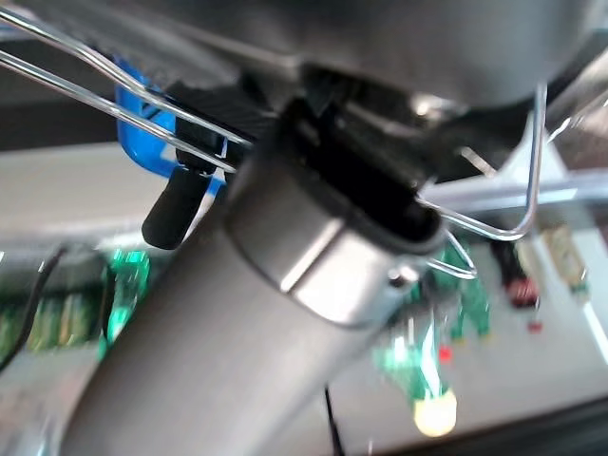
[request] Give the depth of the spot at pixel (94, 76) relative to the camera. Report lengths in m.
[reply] The camera is 0.585m from the spot at pixel (94, 76).
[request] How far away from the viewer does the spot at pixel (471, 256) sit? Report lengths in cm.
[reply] Maybe 71.0cm.
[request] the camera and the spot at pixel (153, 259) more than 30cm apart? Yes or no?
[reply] Yes.
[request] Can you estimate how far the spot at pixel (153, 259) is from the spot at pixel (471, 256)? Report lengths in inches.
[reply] It's about 27.7in.
